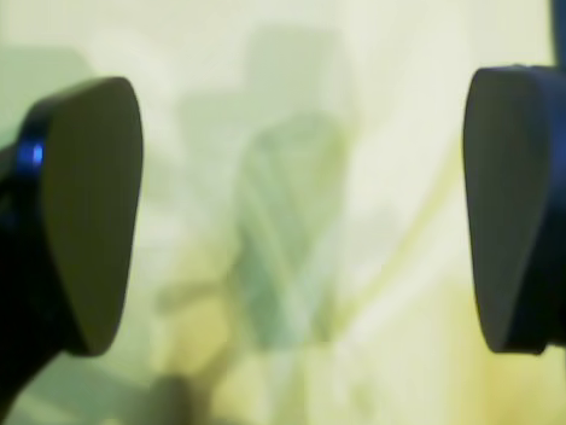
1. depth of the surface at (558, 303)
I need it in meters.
The camera is 0.083m from the surface at (558, 303).
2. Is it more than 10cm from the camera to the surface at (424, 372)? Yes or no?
yes
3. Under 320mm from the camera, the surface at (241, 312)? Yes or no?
yes
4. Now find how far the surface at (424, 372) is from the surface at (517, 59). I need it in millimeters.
Looks like 87mm.
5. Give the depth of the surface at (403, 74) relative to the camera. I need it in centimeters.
16.5cm, roughly.
